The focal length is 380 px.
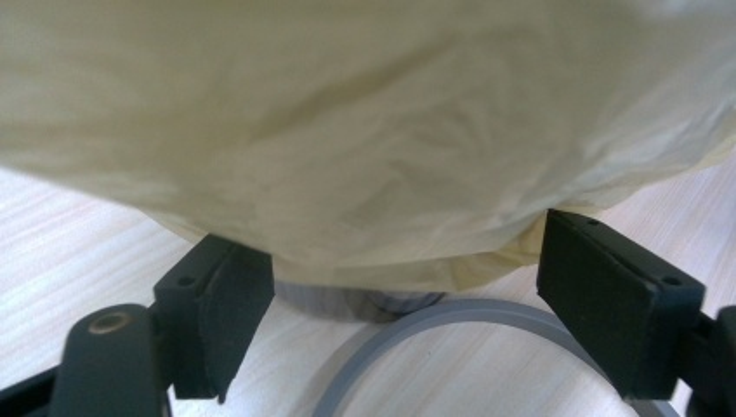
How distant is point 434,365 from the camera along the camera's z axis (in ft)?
0.676

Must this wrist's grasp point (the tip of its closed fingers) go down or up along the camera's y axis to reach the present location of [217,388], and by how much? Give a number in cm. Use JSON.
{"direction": "down", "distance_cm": 2.6}

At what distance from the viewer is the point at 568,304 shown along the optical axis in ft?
0.295

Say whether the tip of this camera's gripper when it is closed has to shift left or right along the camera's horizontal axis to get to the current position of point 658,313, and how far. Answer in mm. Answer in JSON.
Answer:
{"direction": "right", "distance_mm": 41}

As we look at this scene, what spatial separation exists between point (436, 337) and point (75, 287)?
201mm

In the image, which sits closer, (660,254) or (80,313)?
(80,313)

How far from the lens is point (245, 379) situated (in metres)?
0.190

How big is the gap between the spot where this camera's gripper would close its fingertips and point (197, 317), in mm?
63

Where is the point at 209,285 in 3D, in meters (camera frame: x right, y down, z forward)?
(-0.029, 0.014, 0.069)

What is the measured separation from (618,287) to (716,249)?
296mm

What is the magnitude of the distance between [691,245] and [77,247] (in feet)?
1.353

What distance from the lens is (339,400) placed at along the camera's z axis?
0.187m

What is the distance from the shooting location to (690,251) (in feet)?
0.900

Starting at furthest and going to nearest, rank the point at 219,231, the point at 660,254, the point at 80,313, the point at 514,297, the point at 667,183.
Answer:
the point at 667,183 → the point at 660,254 → the point at 514,297 → the point at 80,313 → the point at 219,231

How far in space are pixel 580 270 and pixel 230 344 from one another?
0.078 m

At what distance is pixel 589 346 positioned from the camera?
8.3 cm

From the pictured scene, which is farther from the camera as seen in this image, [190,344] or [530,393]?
[530,393]

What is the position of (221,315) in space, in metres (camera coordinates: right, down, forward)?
(-0.029, 0.021, 0.073)

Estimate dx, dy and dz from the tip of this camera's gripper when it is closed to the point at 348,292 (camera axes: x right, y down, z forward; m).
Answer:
(-0.021, 0.041, 0.106)

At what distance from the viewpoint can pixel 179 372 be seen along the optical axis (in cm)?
6.8

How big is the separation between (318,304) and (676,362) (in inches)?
6.76

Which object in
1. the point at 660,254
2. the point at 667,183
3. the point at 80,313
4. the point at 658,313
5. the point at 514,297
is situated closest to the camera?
the point at 658,313

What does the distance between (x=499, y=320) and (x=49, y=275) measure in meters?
0.254

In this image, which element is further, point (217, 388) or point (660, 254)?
point (660, 254)

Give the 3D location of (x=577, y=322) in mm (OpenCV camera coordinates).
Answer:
(48, 26, 87)

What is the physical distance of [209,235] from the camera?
0.087 m

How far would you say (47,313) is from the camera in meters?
0.194
